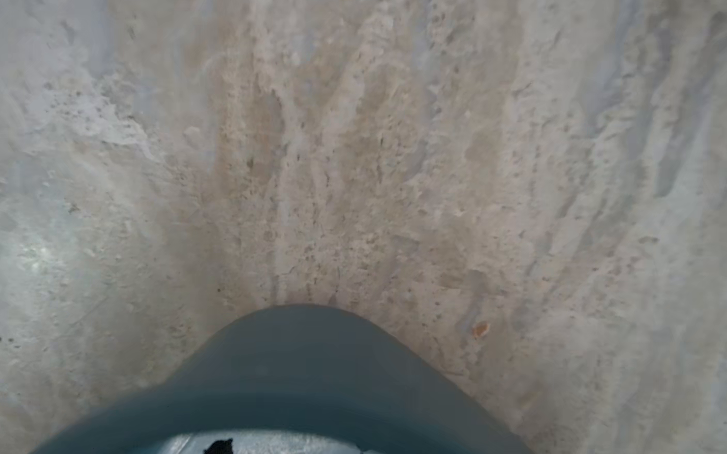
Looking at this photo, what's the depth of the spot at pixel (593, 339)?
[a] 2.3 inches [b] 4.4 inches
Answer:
[b]
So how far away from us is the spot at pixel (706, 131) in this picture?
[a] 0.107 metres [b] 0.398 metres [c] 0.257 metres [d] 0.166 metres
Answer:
[a]
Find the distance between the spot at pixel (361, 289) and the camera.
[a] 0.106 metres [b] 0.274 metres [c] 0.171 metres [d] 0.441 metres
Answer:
[a]
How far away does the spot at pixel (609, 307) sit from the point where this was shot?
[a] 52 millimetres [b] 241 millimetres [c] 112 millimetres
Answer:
[c]
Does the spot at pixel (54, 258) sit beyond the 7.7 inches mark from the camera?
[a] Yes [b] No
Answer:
[b]
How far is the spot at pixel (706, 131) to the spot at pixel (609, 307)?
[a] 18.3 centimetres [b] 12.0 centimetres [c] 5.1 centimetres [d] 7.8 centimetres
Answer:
[c]
